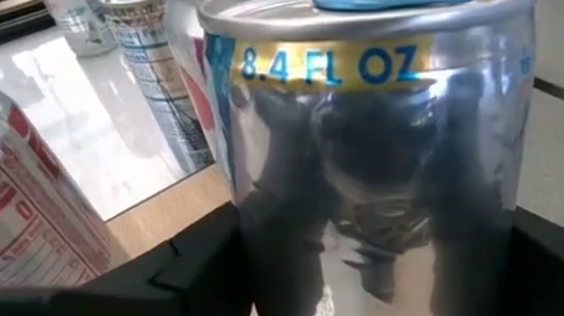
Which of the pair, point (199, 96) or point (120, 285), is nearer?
point (120, 285)

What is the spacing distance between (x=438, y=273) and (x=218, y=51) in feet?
0.172

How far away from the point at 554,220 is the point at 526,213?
47.92 inches

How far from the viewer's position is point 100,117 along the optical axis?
1.374ft

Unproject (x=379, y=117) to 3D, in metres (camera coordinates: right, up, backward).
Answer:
(0.014, 0.006, -0.060)

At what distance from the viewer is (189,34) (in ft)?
0.429

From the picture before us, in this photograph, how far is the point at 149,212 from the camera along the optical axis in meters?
0.210

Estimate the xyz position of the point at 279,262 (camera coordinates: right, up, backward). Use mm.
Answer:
(0, -19, -77)

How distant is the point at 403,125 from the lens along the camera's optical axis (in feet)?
0.199

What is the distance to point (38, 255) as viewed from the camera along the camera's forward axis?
12.2cm

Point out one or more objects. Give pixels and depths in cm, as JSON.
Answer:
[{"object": "can", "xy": [366, 161], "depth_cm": 6.3}]

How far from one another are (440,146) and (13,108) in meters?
0.114

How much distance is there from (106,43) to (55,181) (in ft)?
1.314

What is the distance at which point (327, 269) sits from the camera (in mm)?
73

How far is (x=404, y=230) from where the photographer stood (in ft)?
0.221

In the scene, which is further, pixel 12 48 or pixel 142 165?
pixel 12 48

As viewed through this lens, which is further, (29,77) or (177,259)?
(29,77)

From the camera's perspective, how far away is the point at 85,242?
0.451 feet
